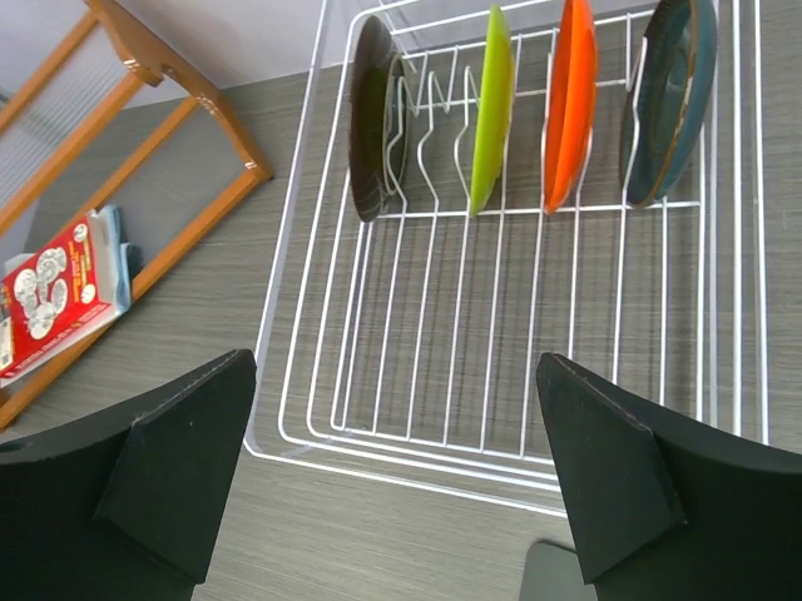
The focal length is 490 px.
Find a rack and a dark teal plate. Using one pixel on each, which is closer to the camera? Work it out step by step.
Rack: at (424, 309), depth ≈ 43.4 cm
Dark teal plate: at (683, 30), depth ≈ 28.8 cm
Depths: 28.8 < 43.4
Answer: dark teal plate
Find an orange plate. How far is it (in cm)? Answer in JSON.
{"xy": [572, 103], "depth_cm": 27.9}
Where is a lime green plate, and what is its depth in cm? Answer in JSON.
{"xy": [496, 71], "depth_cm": 30.3}
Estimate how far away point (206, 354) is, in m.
0.525
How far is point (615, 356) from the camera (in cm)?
36.2
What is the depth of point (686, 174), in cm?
37.3
